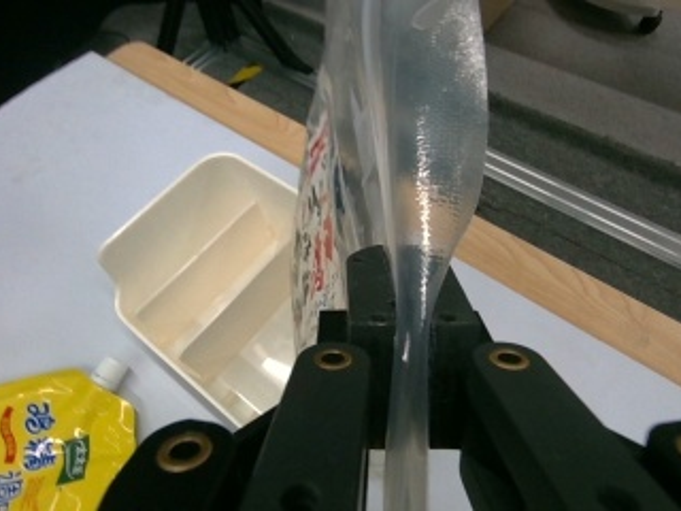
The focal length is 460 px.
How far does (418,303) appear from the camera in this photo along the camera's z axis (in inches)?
3.37

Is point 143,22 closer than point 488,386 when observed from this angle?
No

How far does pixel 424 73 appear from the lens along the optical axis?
0.093 m

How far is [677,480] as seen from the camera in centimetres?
5.1

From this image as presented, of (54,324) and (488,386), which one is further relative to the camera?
(54,324)

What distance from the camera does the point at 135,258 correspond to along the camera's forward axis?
34.6cm

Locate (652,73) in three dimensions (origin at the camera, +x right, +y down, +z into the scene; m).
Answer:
(0.946, -0.552, 1.367)

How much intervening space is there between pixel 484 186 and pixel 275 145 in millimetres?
837

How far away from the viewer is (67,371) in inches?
14.30

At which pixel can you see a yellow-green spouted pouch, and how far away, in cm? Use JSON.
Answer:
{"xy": [9, 441], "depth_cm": 33.6}

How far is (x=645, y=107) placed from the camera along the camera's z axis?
1.299m

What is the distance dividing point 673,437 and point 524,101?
1.477 m

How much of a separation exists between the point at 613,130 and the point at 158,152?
125.1cm

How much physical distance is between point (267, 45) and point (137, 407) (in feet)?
4.476

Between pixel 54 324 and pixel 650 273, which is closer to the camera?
pixel 54 324

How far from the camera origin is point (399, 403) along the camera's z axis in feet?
0.266

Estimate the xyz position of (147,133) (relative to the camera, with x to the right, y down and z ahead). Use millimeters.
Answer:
(-212, -135, 512)

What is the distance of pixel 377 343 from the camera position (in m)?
0.082

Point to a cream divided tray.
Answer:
(188, 265)
